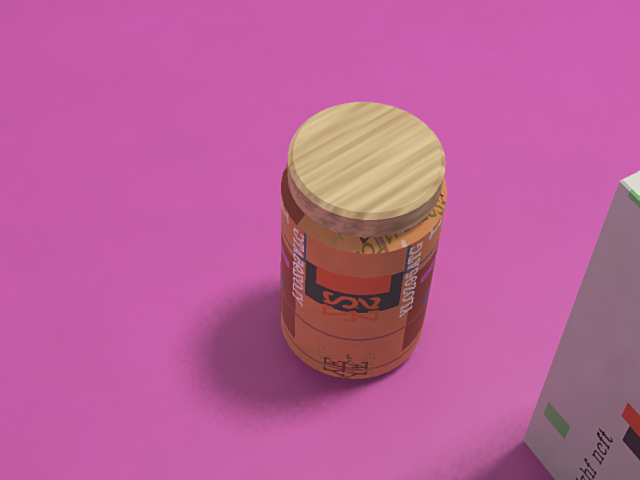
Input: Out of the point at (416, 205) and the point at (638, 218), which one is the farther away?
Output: the point at (416, 205)
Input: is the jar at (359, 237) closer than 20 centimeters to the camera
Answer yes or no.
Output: no
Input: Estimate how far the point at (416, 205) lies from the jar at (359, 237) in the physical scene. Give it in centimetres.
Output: 2.6 centimeters
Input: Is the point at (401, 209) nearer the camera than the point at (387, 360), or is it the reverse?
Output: the point at (401, 209)
